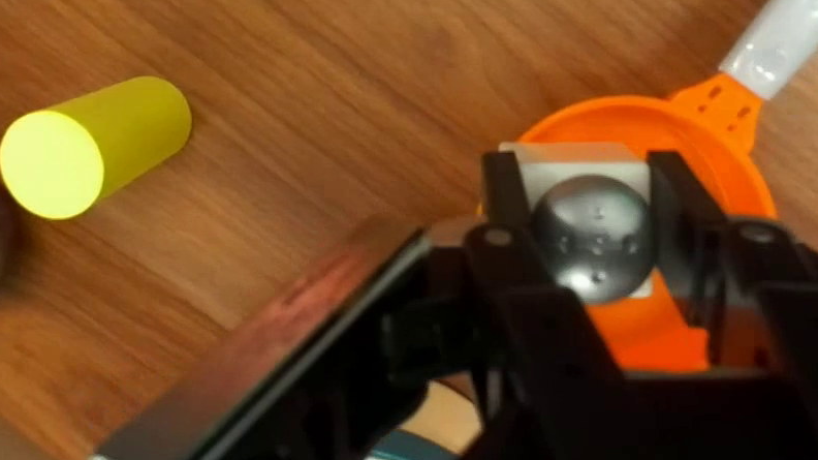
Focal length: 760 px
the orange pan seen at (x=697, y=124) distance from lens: 0.220 m
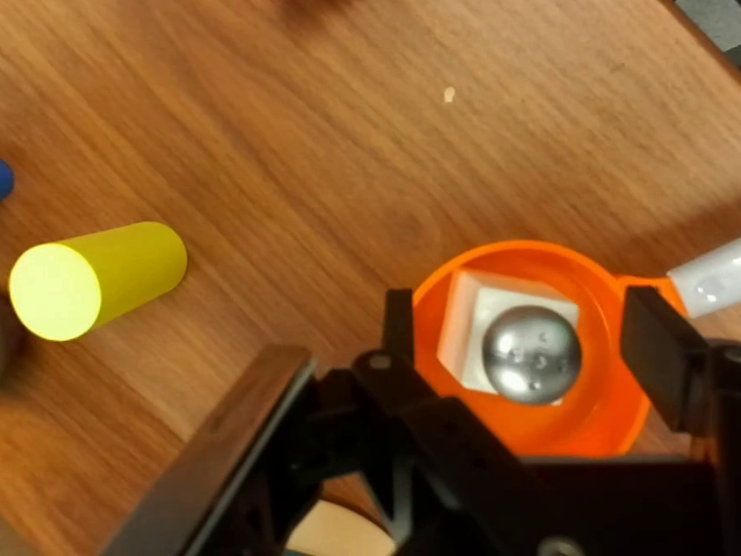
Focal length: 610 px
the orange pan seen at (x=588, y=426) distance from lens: 0.226 m
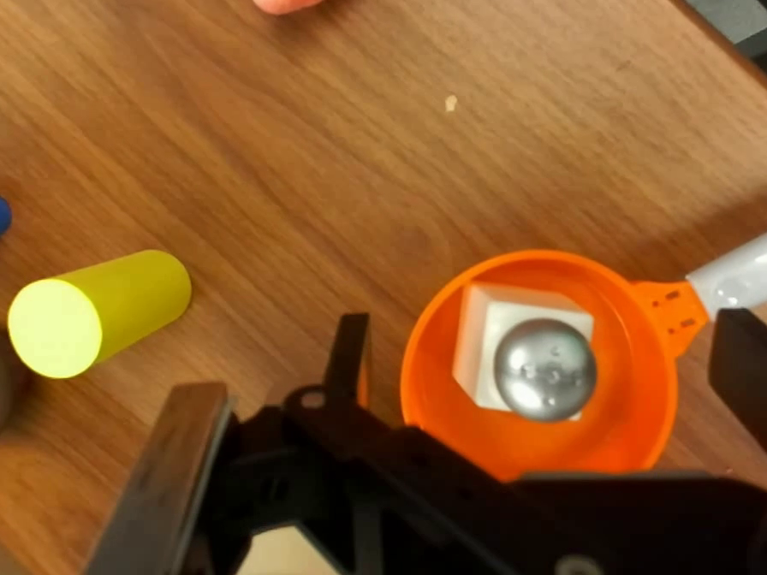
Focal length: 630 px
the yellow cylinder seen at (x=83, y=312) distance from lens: 0.189 m
